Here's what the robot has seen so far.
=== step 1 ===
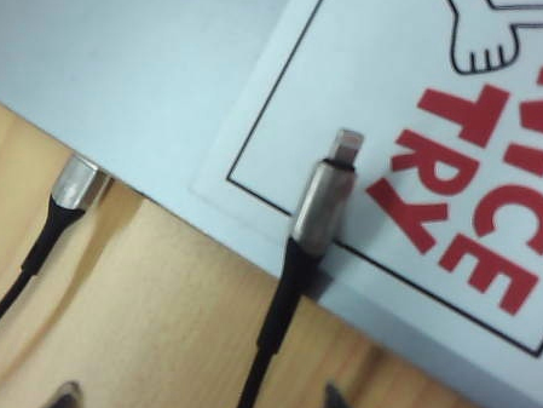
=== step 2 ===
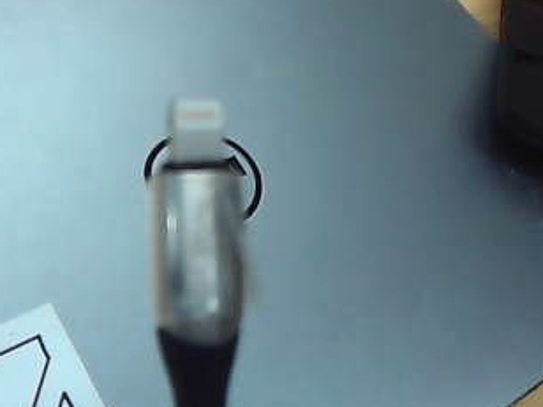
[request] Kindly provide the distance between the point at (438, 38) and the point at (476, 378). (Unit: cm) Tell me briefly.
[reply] Approximately 15.4 cm.
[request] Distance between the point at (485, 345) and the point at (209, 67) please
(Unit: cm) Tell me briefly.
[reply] ~13.9 cm
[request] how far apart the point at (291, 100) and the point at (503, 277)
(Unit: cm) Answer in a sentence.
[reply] They're about 10.0 cm apart.
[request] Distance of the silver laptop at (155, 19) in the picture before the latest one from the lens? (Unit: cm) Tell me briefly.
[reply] Roughly 15.6 cm.
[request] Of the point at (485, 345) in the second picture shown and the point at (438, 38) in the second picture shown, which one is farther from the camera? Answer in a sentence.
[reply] The point at (438, 38) in the second picture shown is farther.
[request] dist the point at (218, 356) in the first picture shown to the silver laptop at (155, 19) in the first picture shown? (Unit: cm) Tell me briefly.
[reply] Looks like 9.7 cm.
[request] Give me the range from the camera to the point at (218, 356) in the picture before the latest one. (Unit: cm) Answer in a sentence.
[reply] It's roughly 15.1 cm from the lens.
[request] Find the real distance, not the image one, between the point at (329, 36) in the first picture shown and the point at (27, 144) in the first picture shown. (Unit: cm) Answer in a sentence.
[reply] I'd say 12.8 cm.
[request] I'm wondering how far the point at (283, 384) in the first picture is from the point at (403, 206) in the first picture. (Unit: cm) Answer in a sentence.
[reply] I'd say 5.8 cm.
